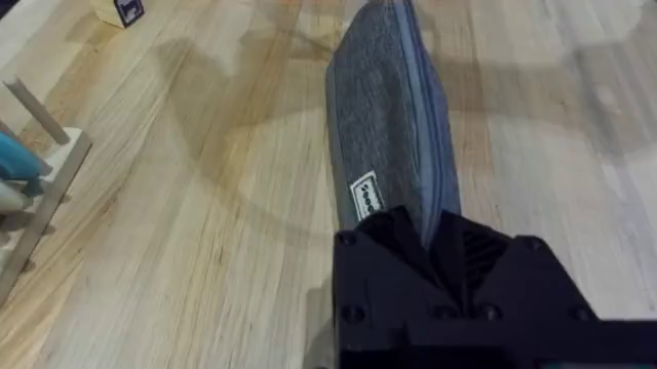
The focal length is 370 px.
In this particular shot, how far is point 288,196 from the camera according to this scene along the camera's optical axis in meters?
0.270

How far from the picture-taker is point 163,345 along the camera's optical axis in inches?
8.37

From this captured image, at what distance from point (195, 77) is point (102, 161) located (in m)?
0.105

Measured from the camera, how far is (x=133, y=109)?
30.2cm

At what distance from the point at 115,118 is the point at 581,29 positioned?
471 mm

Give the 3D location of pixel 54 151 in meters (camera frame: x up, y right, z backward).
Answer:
(0.025, -0.186, -0.256)

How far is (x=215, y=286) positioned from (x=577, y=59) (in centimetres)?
40.1

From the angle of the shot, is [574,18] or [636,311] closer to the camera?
[636,311]

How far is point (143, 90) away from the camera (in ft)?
1.027

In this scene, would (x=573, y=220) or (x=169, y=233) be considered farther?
(x=573, y=220)

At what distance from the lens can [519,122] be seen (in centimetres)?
32.5

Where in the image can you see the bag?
(385, 113)

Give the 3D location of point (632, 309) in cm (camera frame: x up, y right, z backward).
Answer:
(-7.9, 20.0, -24.3)

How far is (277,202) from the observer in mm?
266

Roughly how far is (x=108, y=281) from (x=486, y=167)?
279mm

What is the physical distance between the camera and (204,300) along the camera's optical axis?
8.94 inches

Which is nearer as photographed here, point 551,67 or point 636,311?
point 636,311

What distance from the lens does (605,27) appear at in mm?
410
